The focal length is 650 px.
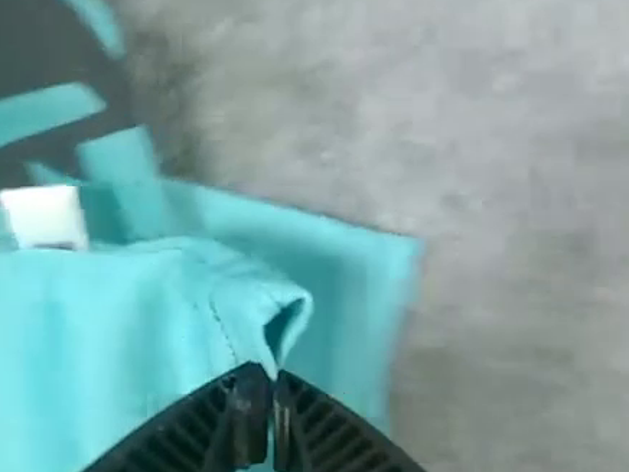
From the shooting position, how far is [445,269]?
0.591 feet

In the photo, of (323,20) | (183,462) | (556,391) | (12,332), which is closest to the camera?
(183,462)

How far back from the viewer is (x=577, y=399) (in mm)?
193

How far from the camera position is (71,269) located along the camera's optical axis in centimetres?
14.3

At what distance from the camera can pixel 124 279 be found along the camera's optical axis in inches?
5.64

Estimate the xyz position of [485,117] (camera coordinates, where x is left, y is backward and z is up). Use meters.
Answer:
(-0.046, -0.177, 0.031)

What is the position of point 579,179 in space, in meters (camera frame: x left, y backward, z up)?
(-0.074, -0.184, 0.016)

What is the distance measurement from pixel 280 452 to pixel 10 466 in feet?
0.232

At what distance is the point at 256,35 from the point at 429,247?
71 mm

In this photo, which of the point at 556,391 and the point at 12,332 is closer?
the point at 12,332

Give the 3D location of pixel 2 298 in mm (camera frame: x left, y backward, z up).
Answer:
(70, -145, -14)

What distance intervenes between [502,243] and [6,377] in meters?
0.131

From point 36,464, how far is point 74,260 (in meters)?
0.048

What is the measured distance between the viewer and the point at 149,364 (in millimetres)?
145

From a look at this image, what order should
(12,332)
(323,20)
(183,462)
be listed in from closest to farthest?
1. (183,462)
2. (12,332)
3. (323,20)

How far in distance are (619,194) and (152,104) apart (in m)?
0.130

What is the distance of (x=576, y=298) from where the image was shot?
188mm

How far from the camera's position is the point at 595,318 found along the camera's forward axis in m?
0.190

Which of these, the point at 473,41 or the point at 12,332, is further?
the point at 473,41

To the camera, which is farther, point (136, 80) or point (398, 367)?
point (398, 367)

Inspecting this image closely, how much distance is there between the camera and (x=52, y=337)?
14.5cm

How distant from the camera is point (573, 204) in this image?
0.184 m

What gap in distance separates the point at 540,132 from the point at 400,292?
58mm
